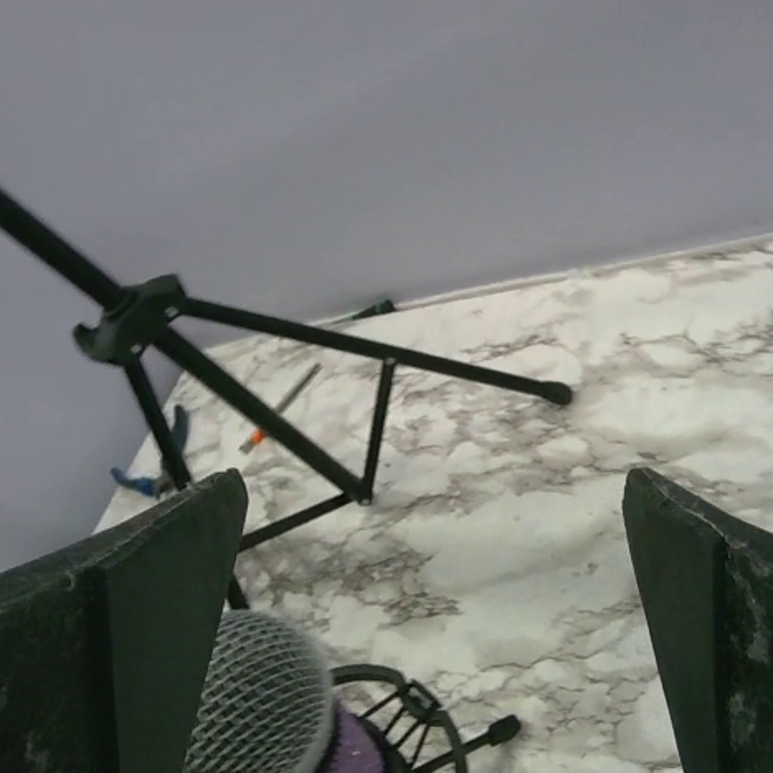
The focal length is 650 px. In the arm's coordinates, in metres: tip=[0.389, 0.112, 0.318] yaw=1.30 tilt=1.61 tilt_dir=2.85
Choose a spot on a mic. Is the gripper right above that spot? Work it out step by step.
Mic: at (273, 730)
Spot straight below the gripper: (718, 770)
Error right in the image ≈ -0.059 m
Error up in the image ≈ -0.039 m (measured in the arm's xy plane; from this camera angle, the point appears above the landing spot)
Image right, in the arm's axes = (cos(yaw), sin(yaw)) = (cos(1.30), sin(1.30)) = (0.267, 0.964)
Image up, in the arm's axes = (-sin(yaw), cos(yaw)) = (-0.964, 0.267)
Move = error right · image right + error up · image up = -0.059 · (0.267, 0.964) + (-0.039) · (-0.964, 0.267) = (0.022, -0.067) m
New position = tip + move = (0.389, 0.112) + (0.022, -0.067) = (0.411, 0.045) m
Distance to move = √(0.022² + (-0.067)²) = 0.071 m
Lined up (within 0.02 m)? 0.071 ≥ 0.02, so no
